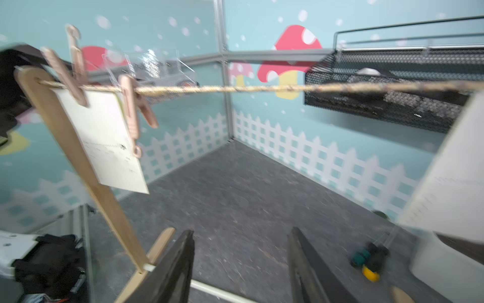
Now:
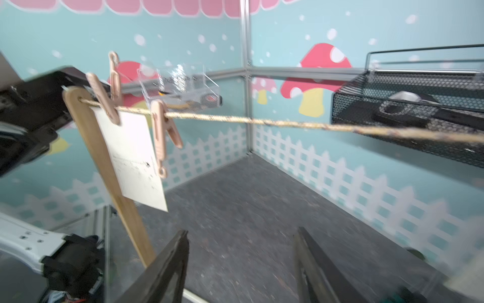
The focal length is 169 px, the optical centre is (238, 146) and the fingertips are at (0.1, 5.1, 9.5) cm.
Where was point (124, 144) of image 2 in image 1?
[95, 128]
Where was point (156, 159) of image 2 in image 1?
[130, 139]
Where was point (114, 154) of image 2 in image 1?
[85, 139]
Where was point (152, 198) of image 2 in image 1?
[131, 181]
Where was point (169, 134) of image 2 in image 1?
[142, 112]
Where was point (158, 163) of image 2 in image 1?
[133, 143]
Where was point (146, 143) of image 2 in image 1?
[118, 124]
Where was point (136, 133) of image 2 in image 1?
[107, 113]
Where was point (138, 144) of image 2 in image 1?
[109, 125]
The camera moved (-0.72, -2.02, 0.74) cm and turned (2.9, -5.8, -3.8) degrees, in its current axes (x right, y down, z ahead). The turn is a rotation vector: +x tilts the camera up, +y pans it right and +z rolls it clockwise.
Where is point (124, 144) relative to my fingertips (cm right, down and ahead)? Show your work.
In image 1: (95, 128)
Lens distortion: small, but non-square pixels can throw off triangulation
Depth by eye ≈ 24.6 cm
Right of the camera = (x - centre x) * depth / focal length = (124 - 238) * 24.6 / 169 = -16.6 cm
Down from the camera = (y - centre y) * depth / focal length = (144 - 146) * 24.6 / 169 = -0.3 cm
From the fingertips = (right, down, depth) - fingertips = (-16.6, -0.3, 24.6) - (0.1, 5.1, 9.5) = (-16.7, -5.4, 15.1) cm
Between the fingers? no
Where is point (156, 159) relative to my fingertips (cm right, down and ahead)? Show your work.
In image 1: (130, 139)
Lens distortion: small, but non-square pixels can throw off triangulation
Depth by eye ≈ 22.3 cm
Right of the camera ≈ -10.7 cm
Down from the camera ≈ 1.5 cm
From the fingertips = (right, down, depth) - fingertips = (-10.7, 1.5, 22.3) - (0.1, 5.1, 9.5) = (-10.8, -3.6, 12.8) cm
Between the fingers? no
